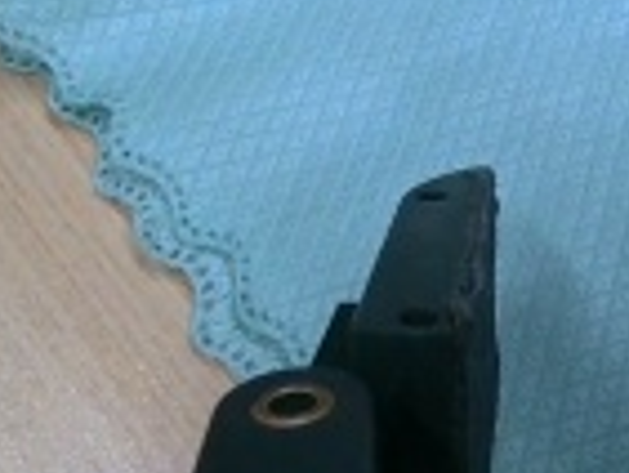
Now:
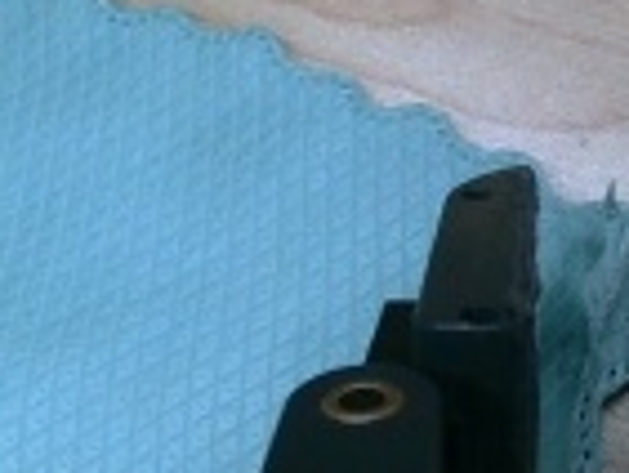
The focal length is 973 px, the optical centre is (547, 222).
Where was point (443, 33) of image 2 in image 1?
out of view
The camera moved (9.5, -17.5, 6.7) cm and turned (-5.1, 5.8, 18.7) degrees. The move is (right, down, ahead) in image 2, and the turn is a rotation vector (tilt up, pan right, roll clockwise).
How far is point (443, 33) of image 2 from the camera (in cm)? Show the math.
Same point in image 1: out of view, so can't triangulate
Estimated depth ≈ 13.3 cm
